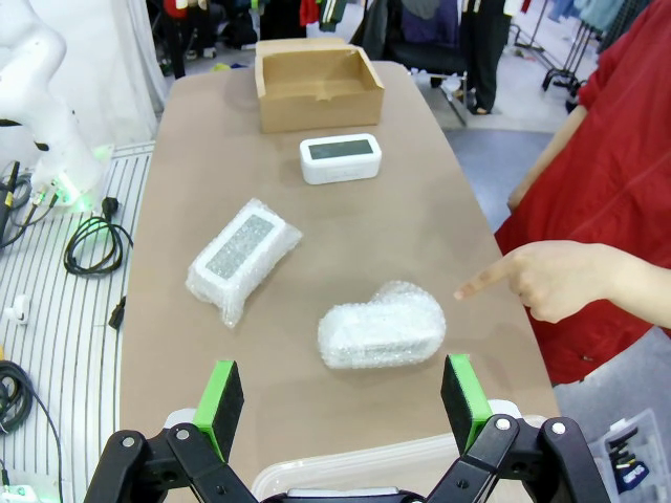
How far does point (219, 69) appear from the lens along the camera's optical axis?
1968 millimetres

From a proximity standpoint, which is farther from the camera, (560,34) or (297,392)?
(560,34)

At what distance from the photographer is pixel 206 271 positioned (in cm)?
48.1

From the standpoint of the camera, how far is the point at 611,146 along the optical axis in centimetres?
44.3

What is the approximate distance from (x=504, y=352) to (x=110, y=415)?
2.092ft

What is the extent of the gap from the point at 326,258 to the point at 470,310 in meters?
0.227

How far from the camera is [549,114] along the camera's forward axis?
2.503 meters

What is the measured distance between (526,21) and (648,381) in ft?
13.570

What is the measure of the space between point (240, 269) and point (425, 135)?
485 mm

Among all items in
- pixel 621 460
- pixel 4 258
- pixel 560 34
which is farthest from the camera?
pixel 560 34

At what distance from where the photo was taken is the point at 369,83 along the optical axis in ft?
2.464

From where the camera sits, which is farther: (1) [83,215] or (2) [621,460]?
(2) [621,460]

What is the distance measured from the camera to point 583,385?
138.5 cm

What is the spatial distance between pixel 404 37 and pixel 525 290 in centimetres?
228.5

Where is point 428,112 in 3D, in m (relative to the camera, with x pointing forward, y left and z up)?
(0.799, -0.208, 0.327)

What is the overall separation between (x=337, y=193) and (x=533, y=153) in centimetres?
210.2

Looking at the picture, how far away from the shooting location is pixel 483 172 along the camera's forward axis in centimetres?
203.9

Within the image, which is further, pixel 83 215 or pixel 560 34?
pixel 560 34

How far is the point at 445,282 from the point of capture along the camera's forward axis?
21.92 inches

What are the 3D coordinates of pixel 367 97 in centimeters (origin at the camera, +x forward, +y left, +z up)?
(69.3, -6.1, 31.0)

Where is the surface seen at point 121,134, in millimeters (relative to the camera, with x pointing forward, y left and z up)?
(1828, 1202, 693)

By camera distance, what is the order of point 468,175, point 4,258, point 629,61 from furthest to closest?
point 468,175, point 4,258, point 629,61

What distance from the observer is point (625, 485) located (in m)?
1.051
